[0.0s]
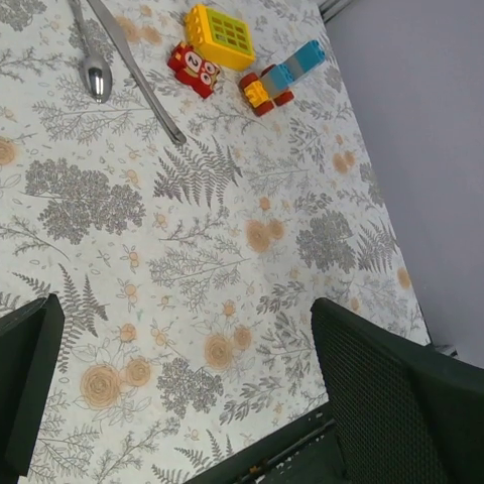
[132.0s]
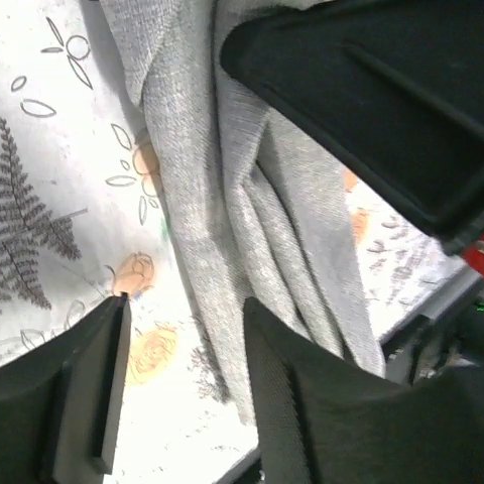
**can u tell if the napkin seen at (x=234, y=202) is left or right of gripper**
Right

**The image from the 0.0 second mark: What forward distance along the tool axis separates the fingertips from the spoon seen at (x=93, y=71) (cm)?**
38.5 centimetres

